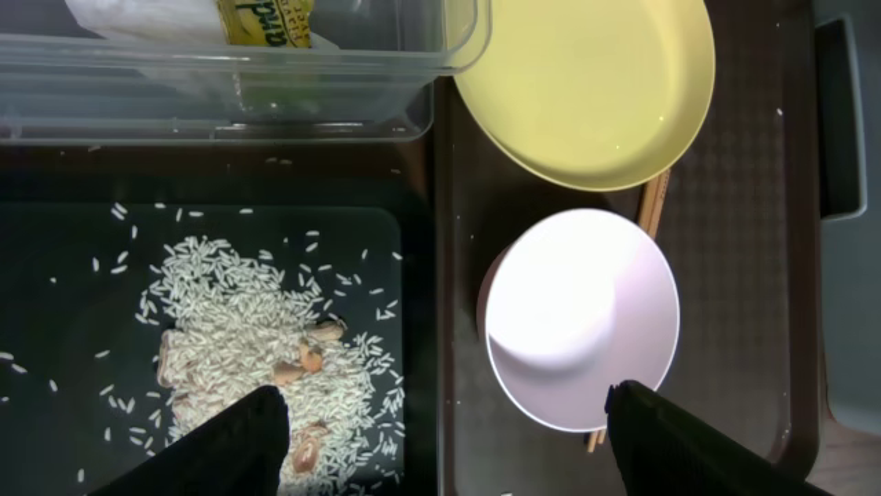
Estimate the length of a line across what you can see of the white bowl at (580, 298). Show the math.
Actual size ≈ 12.2 cm
Opposite edges: (498, 378), (662, 257)
Size in pixels = √((662 − 498)² + (378 − 257)²) = 204 px
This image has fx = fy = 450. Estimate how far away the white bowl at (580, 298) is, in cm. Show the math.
Distance = focal length × actual size ÷ size in pixels = 450 × 12.2 ÷ 204 = 26.9 cm
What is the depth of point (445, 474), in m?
0.26
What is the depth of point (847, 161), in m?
0.33
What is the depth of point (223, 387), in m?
0.23
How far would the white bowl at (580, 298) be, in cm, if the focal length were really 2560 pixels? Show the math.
Distance = focal length × actual size ÷ size in pixels = 2560 × 12.2 ÷ 204 = 153.1 cm
